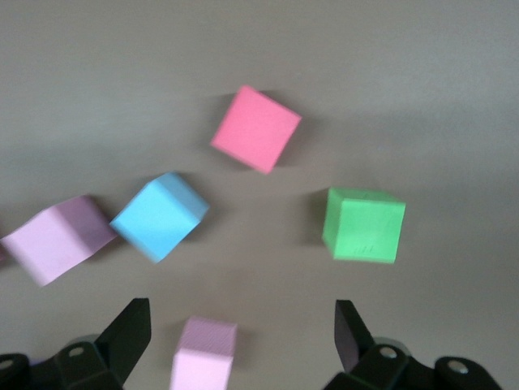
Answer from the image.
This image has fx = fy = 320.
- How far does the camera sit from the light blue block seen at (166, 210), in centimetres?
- 30.0 centimetres.
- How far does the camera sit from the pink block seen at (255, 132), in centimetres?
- 28.3 centimetres.
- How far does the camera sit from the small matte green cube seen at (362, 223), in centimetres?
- 30.4 centimetres.
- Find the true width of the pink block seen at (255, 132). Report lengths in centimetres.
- 6.0 centimetres.
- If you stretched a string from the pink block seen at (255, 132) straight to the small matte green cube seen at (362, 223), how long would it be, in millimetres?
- 135 millimetres.
